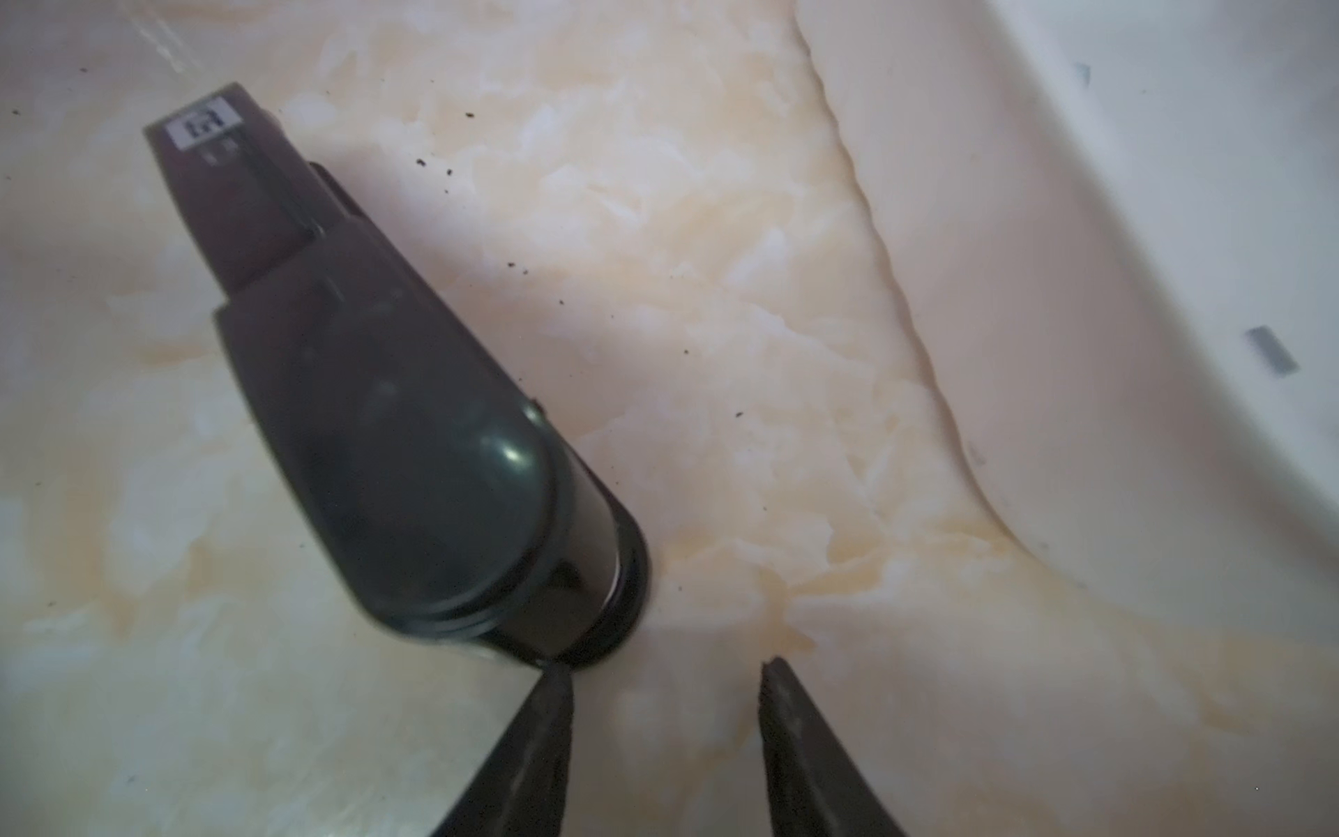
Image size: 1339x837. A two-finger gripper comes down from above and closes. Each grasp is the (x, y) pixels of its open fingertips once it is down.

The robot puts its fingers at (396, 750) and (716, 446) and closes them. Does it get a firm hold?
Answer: No

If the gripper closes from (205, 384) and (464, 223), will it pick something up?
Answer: Yes

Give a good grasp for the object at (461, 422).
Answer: [[257, 612], [501, 209]]

